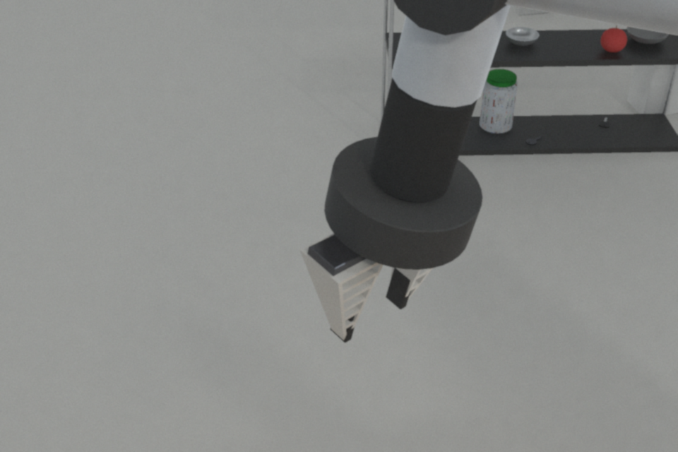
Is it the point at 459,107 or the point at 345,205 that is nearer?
the point at 459,107

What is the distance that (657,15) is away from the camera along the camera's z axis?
0.329 metres

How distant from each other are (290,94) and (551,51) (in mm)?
762

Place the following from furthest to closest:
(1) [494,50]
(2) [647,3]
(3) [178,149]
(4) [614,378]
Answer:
1. (3) [178,149]
2. (4) [614,378]
3. (1) [494,50]
4. (2) [647,3]

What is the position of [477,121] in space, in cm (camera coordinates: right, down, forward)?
(37.5, -28.2, 238.4)

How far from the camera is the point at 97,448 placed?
1540 mm

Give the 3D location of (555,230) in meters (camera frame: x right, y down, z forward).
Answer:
(0.498, 0.011, 2.029)

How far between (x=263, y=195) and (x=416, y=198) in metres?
1.703

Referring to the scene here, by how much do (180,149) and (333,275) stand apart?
6.279 ft

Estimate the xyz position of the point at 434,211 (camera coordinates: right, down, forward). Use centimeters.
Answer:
(5.0, -0.8, 45.7)

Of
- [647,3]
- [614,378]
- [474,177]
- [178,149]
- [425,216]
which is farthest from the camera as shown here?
[178,149]

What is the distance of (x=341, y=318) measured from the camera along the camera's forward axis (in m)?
0.494

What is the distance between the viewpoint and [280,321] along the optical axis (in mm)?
1793

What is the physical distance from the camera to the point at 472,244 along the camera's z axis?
198.9 cm

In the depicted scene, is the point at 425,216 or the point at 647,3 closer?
the point at 647,3

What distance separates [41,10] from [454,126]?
113.28 inches

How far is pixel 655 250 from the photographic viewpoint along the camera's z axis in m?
1.971

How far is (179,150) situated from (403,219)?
1924 mm

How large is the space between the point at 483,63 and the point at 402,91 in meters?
0.041

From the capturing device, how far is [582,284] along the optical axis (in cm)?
188.1

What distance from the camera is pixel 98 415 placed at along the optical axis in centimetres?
160.0

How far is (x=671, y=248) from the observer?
6.485 feet

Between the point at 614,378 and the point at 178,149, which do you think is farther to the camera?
the point at 178,149
